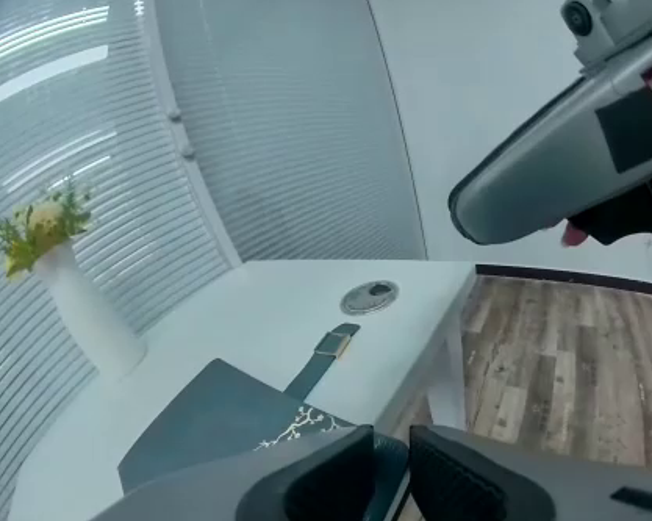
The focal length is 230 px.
- point (487, 251) z distance from camera (m): 1.204
- point (391, 169) depth value (m): 1.145
- Euclidean point (313, 352)–point (487, 251) (m): 1.401
- point (377, 216) camera range (m): 1.079
- point (560, 285) depth from viewpoint (m): 0.959
- depth order point (411, 171) vs point (313, 352) - farther: point (411, 171)
